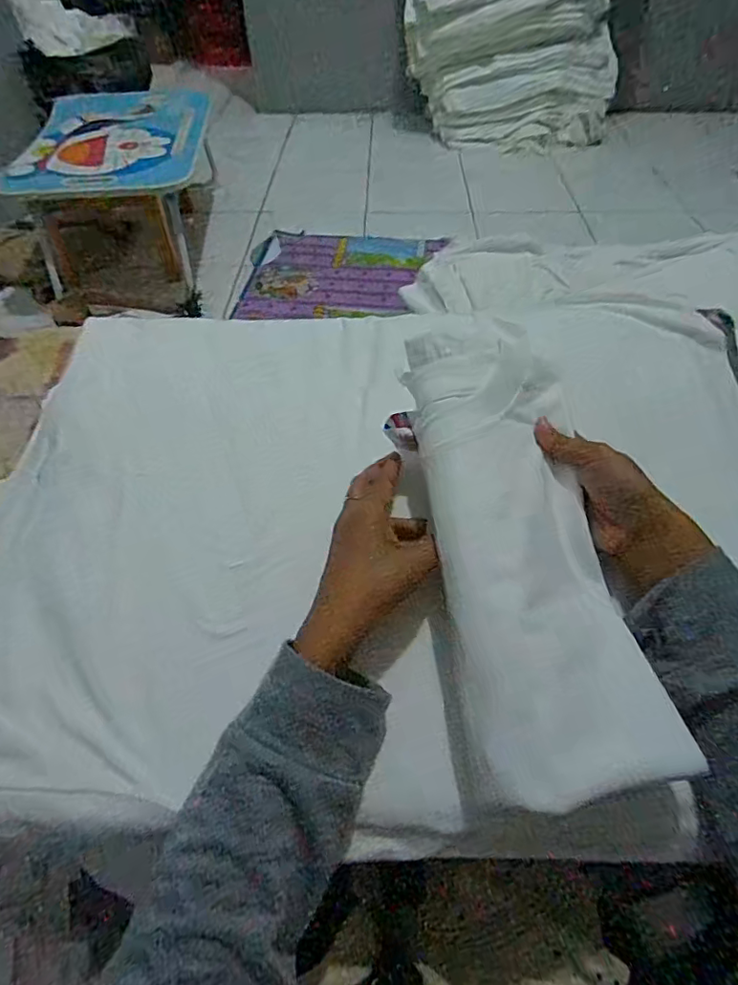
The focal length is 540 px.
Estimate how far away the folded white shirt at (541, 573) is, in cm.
37.1
